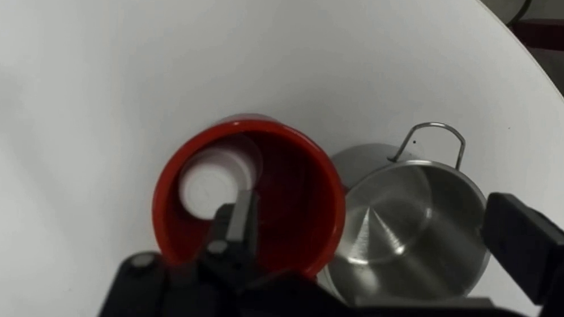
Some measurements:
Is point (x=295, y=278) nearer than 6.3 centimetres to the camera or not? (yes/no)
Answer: no
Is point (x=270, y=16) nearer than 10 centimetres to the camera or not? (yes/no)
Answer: no
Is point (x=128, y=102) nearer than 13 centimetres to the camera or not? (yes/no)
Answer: no
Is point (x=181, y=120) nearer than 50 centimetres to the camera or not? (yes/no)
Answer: yes
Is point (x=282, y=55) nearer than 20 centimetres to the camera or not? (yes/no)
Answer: no
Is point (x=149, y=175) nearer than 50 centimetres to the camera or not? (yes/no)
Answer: yes
